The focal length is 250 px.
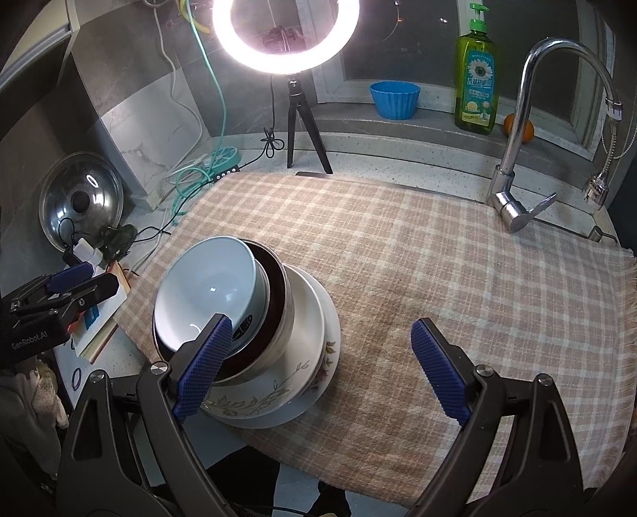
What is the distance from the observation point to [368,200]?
1.221 ft

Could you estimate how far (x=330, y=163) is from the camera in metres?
0.506

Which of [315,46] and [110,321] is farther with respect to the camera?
[110,321]

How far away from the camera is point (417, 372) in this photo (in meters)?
0.214

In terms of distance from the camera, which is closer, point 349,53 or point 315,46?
point 315,46

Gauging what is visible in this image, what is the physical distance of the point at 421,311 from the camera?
0.827 ft

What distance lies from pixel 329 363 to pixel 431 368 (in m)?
0.150

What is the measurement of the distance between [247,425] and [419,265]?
0.862 feet

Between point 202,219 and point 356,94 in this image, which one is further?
point 356,94

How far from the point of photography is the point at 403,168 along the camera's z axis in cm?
45.4

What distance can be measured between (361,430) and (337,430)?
2.3 cm

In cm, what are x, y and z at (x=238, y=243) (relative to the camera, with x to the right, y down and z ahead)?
(-6.3, -0.8, 19.2)

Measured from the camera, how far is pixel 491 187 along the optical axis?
301mm

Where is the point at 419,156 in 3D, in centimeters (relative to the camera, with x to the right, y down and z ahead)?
(20.8, -19.9, 44.6)

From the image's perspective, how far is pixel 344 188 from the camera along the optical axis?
0.401 meters

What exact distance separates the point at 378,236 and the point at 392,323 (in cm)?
12.2

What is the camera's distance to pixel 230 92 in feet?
1.682

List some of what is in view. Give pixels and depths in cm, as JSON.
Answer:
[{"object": "dark-lined bowl", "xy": [279, 286], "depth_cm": 18.1}, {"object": "pale blue bowl", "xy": [207, 286], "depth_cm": 20.0}, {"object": "floral bowl", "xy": [255, 398], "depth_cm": 19.8}, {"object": "tap", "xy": [502, 180], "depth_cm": 27.0}]
